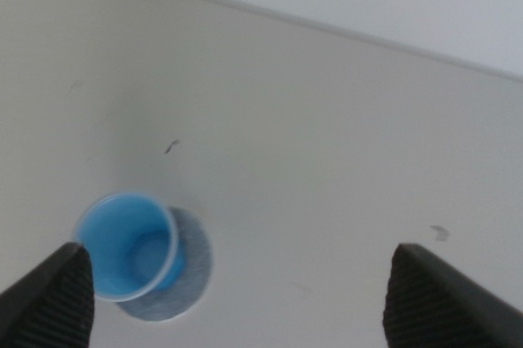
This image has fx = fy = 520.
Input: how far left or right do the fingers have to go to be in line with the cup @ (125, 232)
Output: Left by 7 cm.
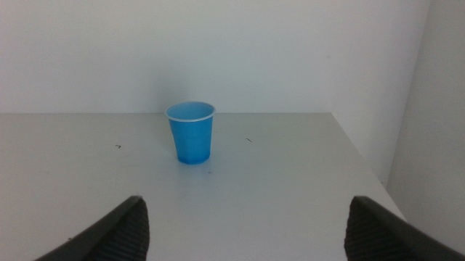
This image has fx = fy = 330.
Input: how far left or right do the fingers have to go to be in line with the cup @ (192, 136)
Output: Left by 6 cm.
